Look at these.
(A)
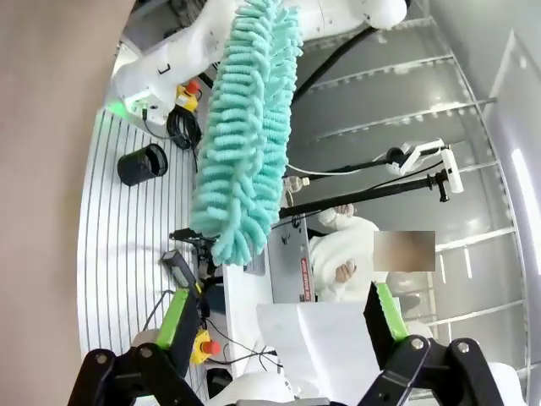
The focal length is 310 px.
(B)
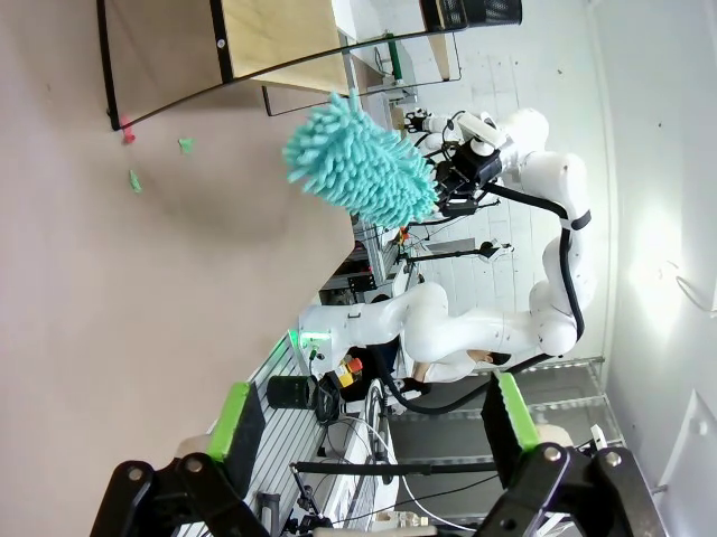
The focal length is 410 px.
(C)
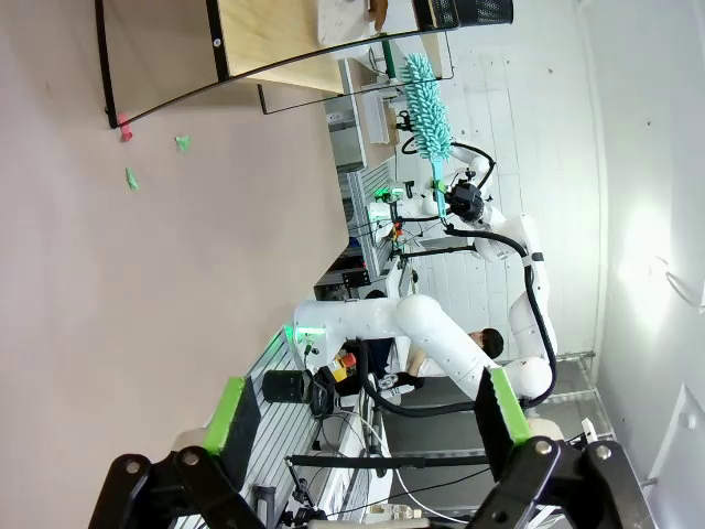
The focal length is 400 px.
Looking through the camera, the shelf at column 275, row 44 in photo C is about forty centimetres away.
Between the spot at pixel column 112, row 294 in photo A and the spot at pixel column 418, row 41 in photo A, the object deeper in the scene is the spot at pixel column 418, row 41 in photo A.
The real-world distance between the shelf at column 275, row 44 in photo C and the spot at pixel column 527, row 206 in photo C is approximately three hundred twenty-two centimetres.
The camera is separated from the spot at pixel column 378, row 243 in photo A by one hundred forty-four centimetres.
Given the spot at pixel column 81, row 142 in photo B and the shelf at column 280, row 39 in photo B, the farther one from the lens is the shelf at column 280, row 39 in photo B.
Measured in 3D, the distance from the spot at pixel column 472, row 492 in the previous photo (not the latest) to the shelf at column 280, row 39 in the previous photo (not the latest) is three hundred eleven centimetres.
